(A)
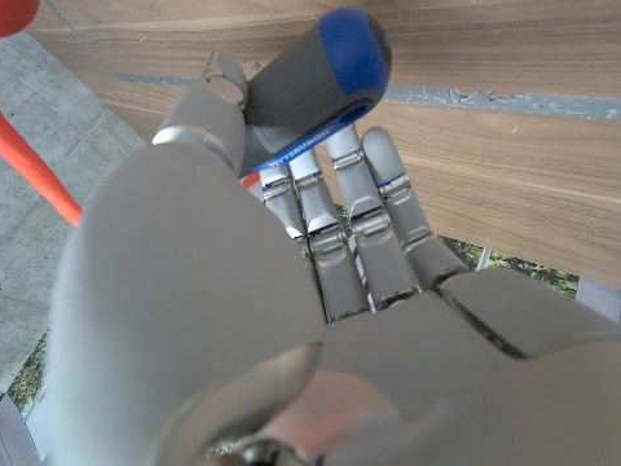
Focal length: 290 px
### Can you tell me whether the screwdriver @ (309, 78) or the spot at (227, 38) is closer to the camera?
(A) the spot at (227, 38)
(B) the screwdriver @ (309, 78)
(B)

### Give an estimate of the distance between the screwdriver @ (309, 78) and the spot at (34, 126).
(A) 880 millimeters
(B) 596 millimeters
(A)

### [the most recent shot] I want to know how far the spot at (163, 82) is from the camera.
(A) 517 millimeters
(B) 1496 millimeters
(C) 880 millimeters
(A)

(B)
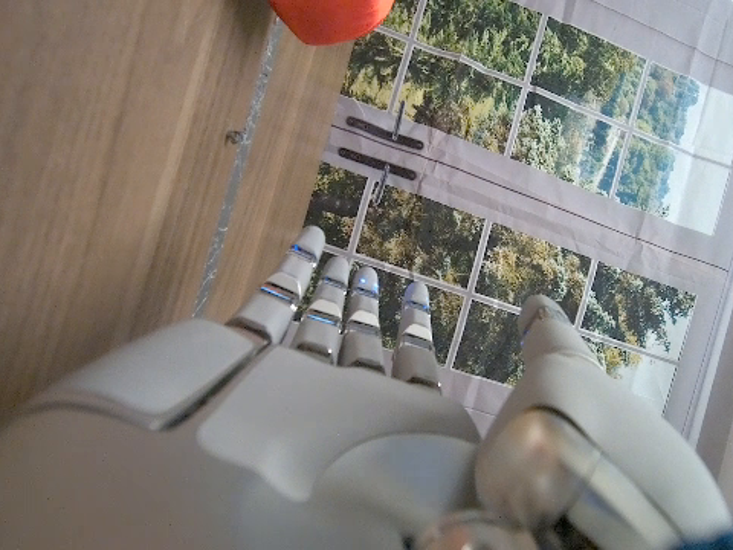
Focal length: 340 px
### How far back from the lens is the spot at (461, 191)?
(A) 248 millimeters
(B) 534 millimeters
(B)

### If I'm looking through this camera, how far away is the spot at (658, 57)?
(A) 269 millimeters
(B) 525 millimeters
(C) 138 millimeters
(B)

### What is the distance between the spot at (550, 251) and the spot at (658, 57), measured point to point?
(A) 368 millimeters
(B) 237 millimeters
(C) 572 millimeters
(A)

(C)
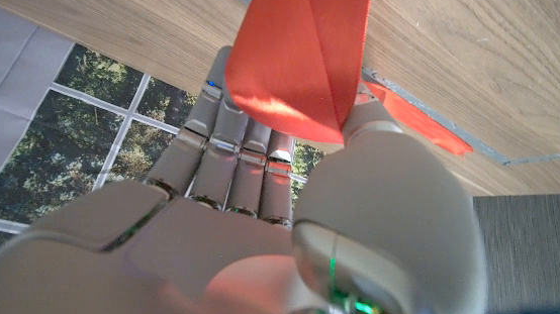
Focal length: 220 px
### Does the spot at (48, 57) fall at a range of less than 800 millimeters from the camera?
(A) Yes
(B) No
(A)

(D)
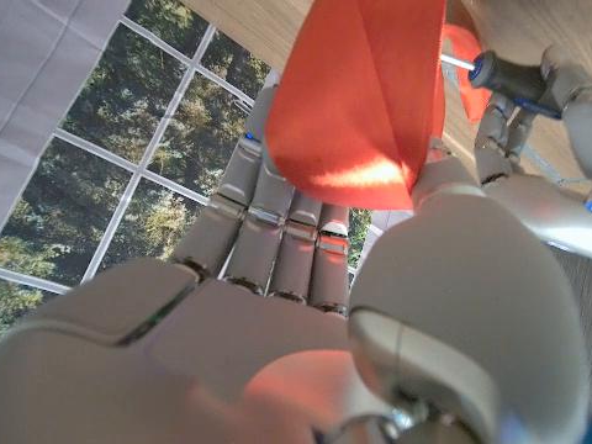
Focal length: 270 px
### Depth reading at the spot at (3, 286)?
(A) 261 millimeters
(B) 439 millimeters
(B)

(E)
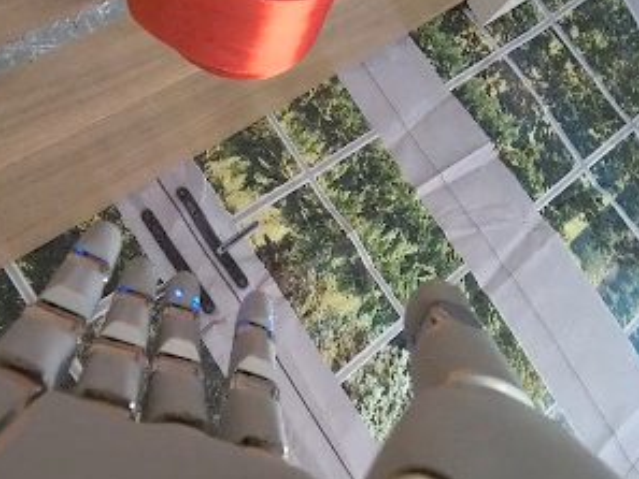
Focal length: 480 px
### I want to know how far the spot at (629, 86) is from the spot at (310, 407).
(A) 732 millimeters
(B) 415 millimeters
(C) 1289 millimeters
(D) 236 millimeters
(A)

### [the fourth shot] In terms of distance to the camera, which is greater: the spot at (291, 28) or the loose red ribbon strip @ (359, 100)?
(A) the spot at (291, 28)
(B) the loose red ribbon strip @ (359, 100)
(A)

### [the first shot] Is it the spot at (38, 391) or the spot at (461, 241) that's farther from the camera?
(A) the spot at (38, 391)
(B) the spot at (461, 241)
(A)

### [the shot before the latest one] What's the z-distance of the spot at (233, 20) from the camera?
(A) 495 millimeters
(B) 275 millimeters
(A)

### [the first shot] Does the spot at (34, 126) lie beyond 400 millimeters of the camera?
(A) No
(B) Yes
(B)

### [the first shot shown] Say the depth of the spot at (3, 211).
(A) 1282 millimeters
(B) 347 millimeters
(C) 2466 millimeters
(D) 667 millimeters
(D)

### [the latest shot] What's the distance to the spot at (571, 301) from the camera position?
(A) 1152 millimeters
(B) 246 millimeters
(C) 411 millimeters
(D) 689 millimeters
(D)

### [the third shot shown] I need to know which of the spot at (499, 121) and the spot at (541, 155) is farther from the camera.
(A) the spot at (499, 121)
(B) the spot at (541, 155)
(B)

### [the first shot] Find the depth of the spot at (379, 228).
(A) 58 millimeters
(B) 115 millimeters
(B)

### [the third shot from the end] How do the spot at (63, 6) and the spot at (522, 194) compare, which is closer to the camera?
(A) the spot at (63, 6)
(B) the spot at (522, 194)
(A)

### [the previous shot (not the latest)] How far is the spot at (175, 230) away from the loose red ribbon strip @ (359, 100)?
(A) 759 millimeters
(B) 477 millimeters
(B)

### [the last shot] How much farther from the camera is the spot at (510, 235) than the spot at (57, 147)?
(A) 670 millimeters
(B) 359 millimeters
(B)

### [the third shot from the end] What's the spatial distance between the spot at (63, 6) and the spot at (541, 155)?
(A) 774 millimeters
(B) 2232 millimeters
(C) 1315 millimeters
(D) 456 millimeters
(A)

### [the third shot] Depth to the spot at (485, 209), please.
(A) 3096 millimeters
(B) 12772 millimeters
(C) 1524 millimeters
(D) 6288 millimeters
(C)

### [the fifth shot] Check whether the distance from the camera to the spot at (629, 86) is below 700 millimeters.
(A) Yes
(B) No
(B)

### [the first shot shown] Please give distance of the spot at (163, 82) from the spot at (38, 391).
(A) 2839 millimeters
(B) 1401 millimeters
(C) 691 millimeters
(C)

